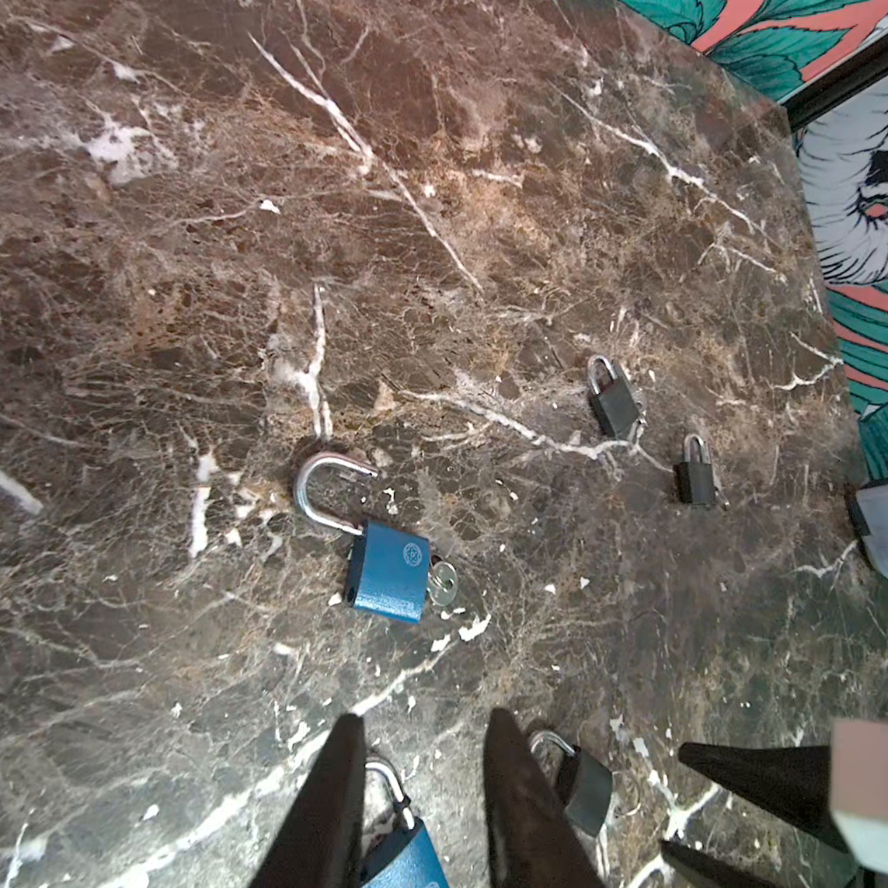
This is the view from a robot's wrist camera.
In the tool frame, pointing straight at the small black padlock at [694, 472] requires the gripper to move down.
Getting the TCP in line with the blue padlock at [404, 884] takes 4 mm to the left and 161 mm down.
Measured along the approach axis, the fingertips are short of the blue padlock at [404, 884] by 54 mm.
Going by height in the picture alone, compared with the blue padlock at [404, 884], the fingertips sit higher.
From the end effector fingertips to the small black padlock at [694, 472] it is 351 mm.
